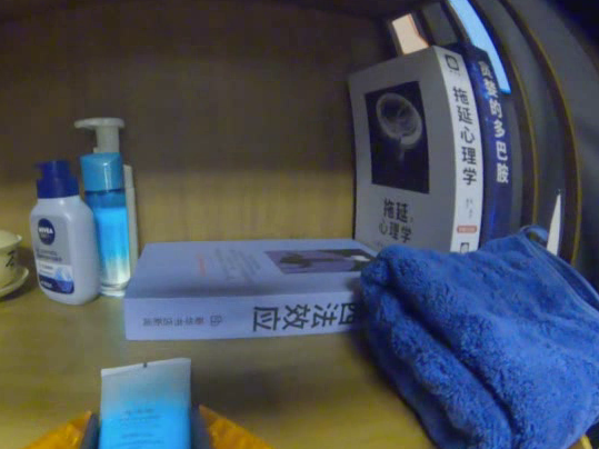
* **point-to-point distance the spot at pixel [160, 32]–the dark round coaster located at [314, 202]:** dark round coaster not visible
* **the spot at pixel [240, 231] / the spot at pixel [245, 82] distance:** 0.190 meters
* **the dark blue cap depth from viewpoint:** 0.242 meters
